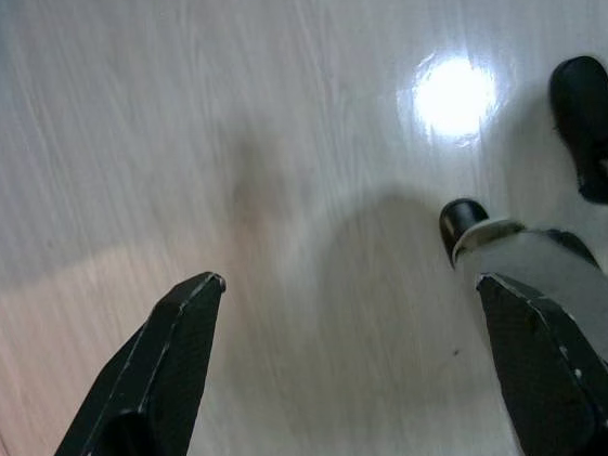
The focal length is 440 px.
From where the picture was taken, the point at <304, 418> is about 25.3 in away.
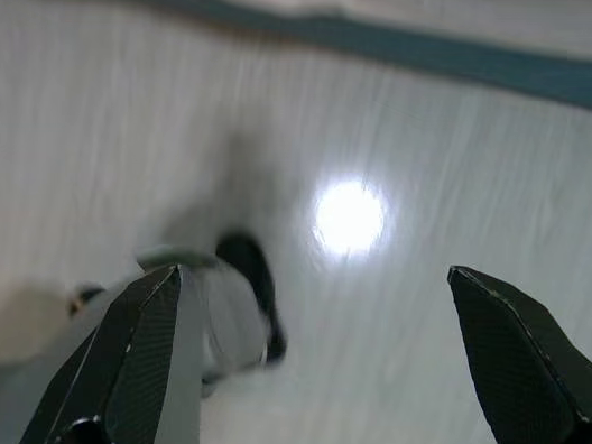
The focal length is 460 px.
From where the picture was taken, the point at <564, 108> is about 23.6 in away.
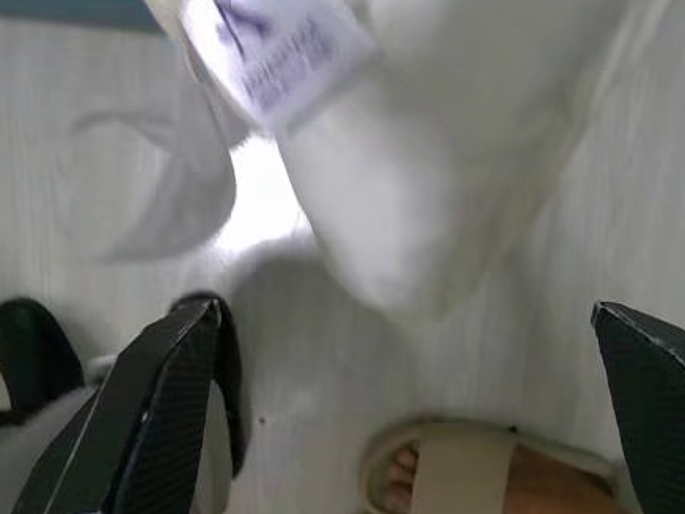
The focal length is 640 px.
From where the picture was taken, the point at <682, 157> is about 23.5 in away.
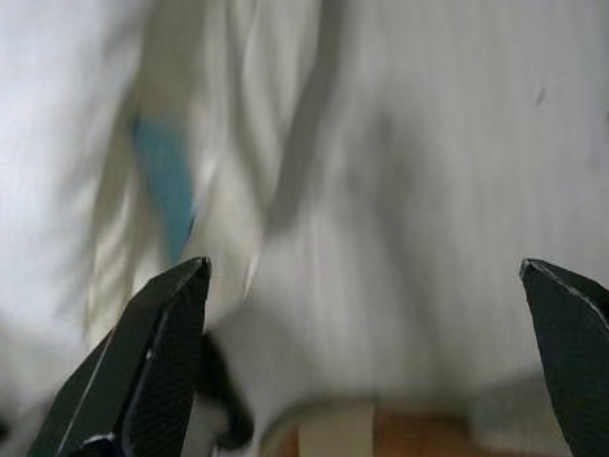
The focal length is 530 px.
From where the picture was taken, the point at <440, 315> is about 25.3 in away.
